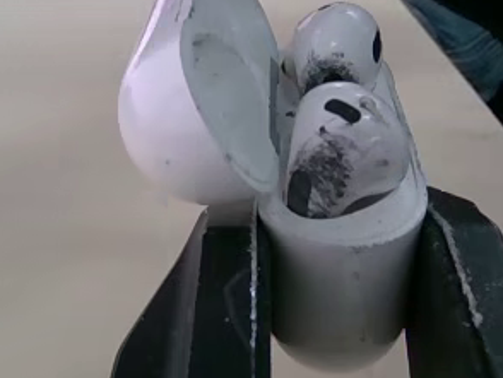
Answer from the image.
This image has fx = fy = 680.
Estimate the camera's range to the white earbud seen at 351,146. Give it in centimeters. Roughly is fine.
Roughly 7 centimeters from the viewpoint.
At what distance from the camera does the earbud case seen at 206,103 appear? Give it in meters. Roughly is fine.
I'd estimate 0.07 meters.
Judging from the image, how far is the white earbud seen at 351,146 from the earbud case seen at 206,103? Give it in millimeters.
Just about 17 millimeters.
